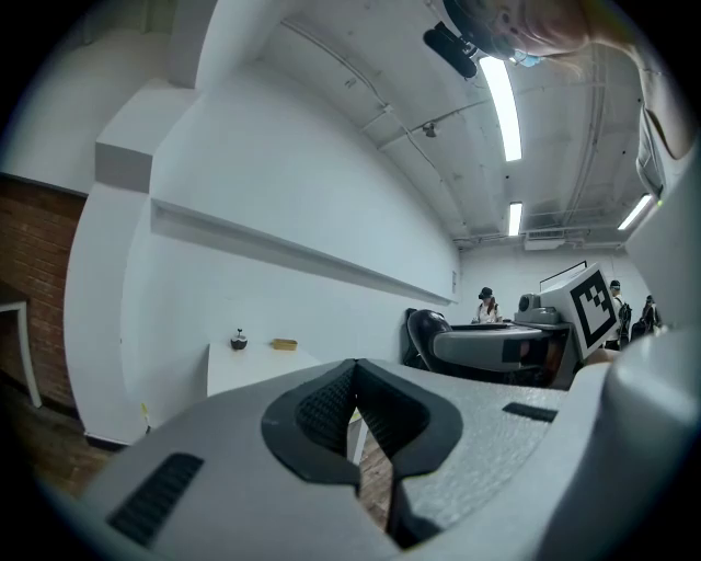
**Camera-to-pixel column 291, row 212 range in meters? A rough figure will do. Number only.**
1.1

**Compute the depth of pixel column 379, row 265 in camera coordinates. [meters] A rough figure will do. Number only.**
1.8

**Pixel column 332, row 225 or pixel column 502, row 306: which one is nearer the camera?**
pixel column 332, row 225

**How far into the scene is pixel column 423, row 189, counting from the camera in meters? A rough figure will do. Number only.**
2.6

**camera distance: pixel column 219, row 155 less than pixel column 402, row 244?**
yep

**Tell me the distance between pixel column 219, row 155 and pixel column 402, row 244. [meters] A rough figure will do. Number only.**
2.1

